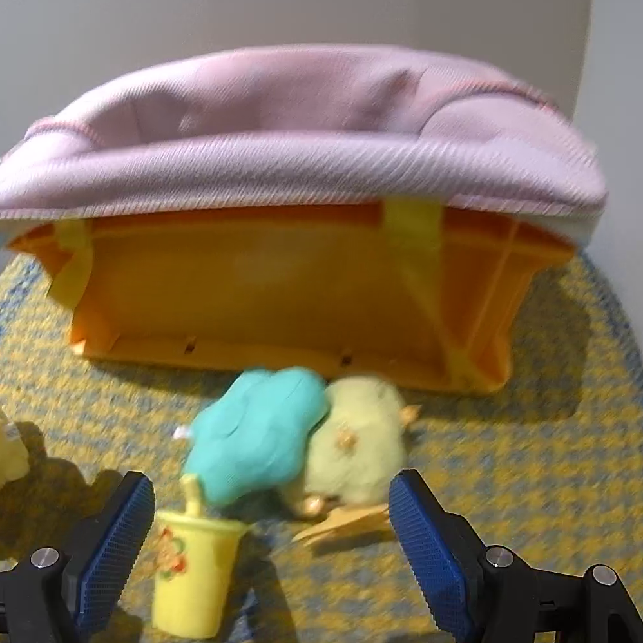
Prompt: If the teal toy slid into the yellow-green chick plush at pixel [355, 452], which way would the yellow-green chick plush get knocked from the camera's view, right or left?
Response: right

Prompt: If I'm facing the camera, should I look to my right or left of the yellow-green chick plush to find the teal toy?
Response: right

